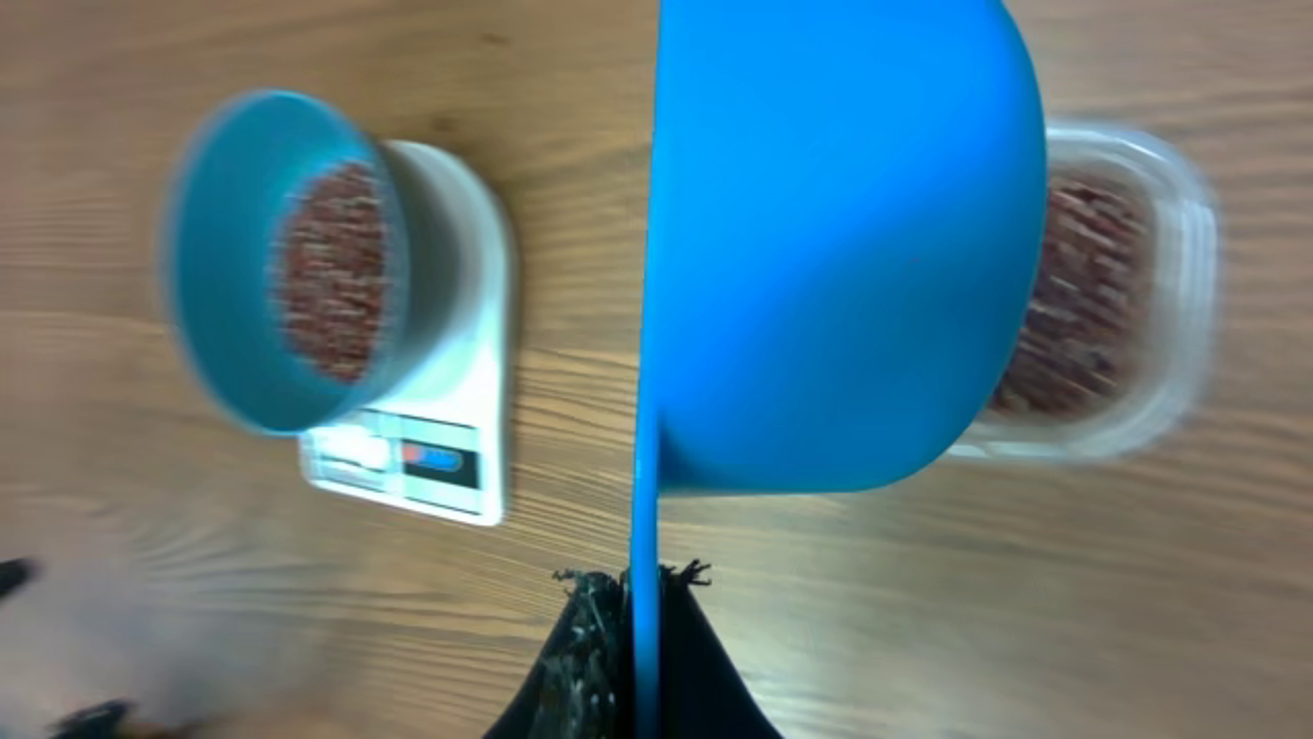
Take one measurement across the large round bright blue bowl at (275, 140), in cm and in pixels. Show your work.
Actual size ≈ 16.5 cm
Edge pixels: (233, 100), (338, 416)
Size in the image = √((338 − 233)² + (416 − 100)²) = 333 px
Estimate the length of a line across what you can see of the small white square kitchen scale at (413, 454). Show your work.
Actual size ≈ 20.9 cm
Edge pixels: (394, 506), (477, 176)
Size in the image = √((477 − 394)² + (506 − 176)²) = 340 px
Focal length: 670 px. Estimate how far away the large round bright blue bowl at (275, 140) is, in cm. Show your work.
Depth = focal length × actual size / size in the image = 670 × 16.5 / 333 = 33.2 cm
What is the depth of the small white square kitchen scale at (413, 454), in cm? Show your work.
Depth = focal length × actual size / size in the image = 670 × 20.9 / 340 = 41.2 cm
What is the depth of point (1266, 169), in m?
0.252
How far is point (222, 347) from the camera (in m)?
0.364
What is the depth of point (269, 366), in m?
0.375
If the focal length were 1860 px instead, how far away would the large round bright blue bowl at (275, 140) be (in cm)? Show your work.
Depth = focal length × actual size / size in the image = 1860 × 16.5 / 333 = 92.2 cm
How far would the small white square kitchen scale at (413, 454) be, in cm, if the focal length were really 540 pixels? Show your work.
Depth = focal length × actual size / size in the image = 540 × 20.9 / 340 = 33.2 cm
